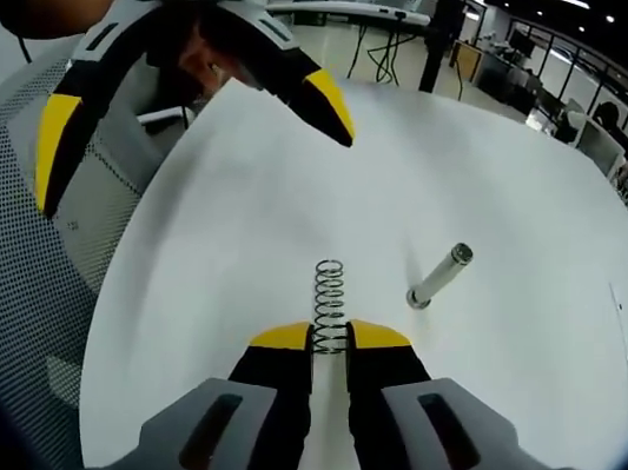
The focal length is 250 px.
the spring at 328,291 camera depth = 152mm
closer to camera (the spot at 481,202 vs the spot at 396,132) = the spot at 481,202
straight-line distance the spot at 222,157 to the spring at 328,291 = 166mm
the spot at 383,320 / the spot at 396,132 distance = 239mm
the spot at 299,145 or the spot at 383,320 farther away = the spot at 299,145
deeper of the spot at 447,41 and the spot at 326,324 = the spot at 447,41
